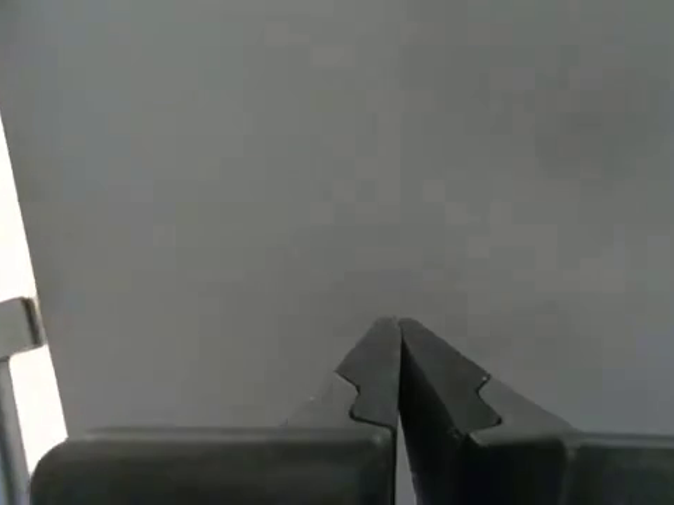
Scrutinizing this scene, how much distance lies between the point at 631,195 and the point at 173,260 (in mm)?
181

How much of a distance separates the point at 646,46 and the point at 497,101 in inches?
2.25

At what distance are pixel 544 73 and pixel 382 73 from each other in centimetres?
6.2

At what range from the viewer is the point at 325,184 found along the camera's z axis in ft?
0.606

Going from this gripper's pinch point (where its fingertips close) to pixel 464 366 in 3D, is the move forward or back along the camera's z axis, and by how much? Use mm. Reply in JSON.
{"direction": "back", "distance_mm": 34}

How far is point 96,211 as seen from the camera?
0.205 meters

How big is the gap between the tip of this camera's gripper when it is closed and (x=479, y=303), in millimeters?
71

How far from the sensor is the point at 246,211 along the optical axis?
19.1 cm

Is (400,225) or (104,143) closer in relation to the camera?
(400,225)

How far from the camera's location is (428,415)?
0.240ft

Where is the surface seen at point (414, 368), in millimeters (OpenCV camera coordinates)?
(14, 20, 79)

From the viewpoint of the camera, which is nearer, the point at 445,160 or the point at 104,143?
the point at 445,160

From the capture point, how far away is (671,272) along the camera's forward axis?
0.155 metres

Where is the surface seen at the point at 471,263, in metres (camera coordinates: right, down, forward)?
(0.051, 0.004, 0.170)

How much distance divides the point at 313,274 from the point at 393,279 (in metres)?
0.032

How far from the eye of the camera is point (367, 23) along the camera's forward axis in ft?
0.611

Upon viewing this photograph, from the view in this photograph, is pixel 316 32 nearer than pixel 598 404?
No

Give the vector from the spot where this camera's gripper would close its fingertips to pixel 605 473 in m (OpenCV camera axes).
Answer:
(0.004, -0.002, -0.075)

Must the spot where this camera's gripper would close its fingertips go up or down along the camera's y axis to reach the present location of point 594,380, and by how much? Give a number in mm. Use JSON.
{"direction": "down", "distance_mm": 27}

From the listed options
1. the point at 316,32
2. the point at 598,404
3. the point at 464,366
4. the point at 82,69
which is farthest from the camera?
the point at 82,69

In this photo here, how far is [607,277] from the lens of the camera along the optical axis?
0.159 m

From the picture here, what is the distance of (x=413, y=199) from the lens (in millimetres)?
177

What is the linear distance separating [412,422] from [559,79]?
5.80 inches

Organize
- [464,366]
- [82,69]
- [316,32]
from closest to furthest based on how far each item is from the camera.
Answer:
[464,366] → [316,32] → [82,69]

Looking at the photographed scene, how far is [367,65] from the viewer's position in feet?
0.607

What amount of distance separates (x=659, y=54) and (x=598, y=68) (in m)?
0.022

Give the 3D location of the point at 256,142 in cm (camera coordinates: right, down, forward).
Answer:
(-3.4, -4.6, 19.3)
